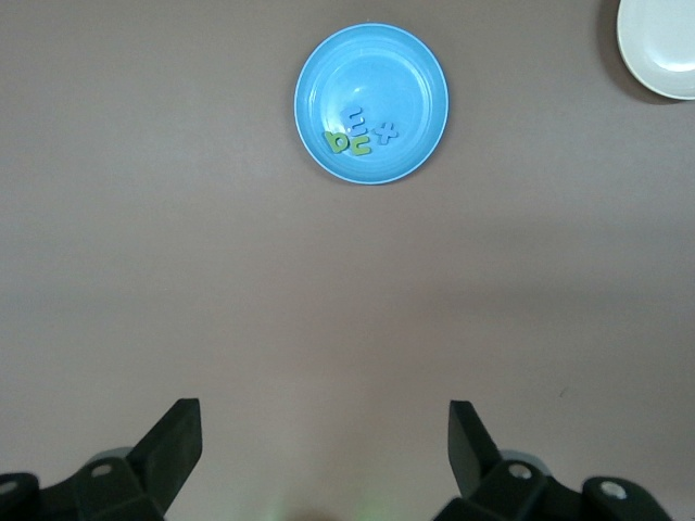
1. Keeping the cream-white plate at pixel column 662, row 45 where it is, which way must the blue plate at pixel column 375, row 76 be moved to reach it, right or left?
right
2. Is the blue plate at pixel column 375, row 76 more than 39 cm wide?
no
